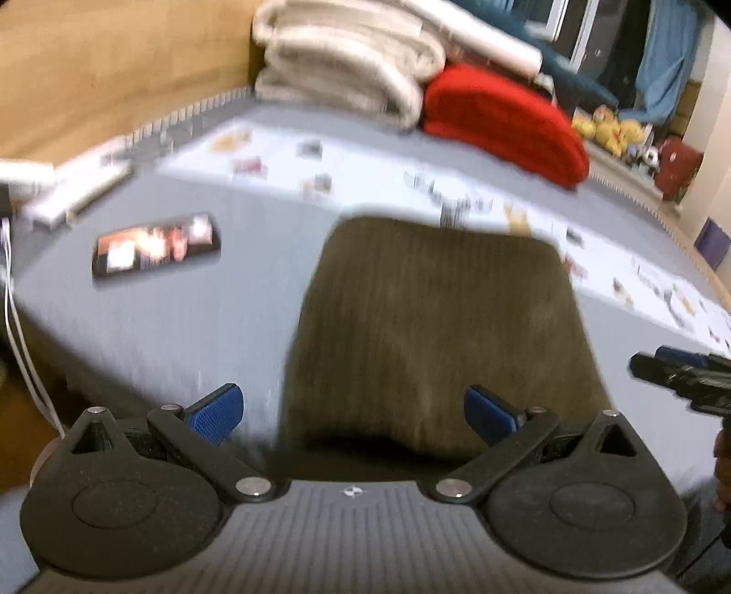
The depth gap between the spot at [389, 535] and the farther spot at [281, 116] is seventy-five centimetres.
The depth gap between the spot at [530, 323] and the farther spot at [342, 120] is fifty-eight centimetres.
The spot at [305, 69] is at a depth of eighty-four centimetres.
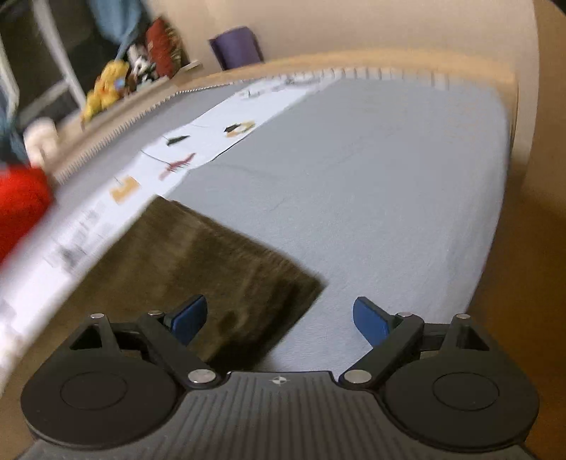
The depth gap between the spot at [422, 401] and the farther spot at [77, 109] is one hundred forty-three centimetres.
The depth gap between the spot at [267, 268] and the farther spot at [209, 167] is nineteen centimetres.
The spot at [301, 116] is at a depth of forty-one centimetres.
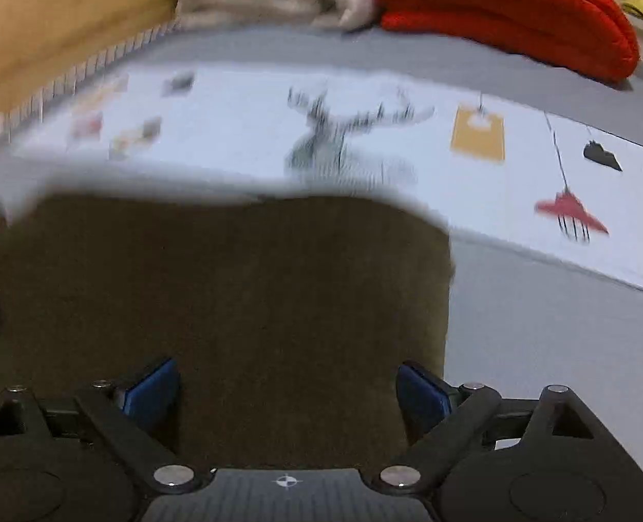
The depth gap between the spot at [136, 512] and the farther spot at [493, 243] is twenty-three centimetres.
The depth gap between the spot at [564, 325] and the farther spot at [509, 273] is three centimetres.
The spot at [480, 94] is at a depth of forty-seven centimetres.
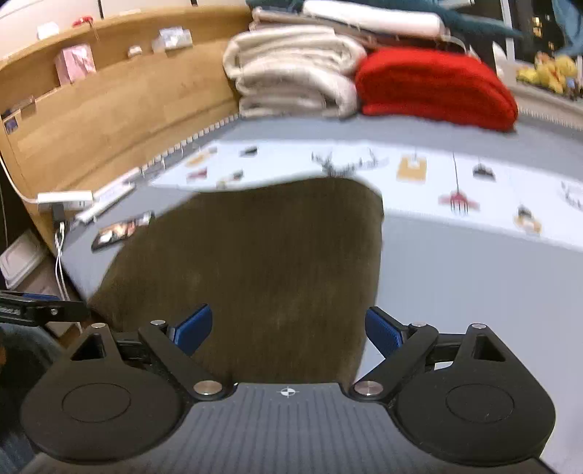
The depth gap between the spot at [82, 344] and the farther spot at [521, 286] is eighteen centimetres.
The depth gap between the spot at [400, 101] and the farther spot at [253, 47] is thirteen centimetres.
The spot at [421, 184] is at a depth of forty-seven centimetres.
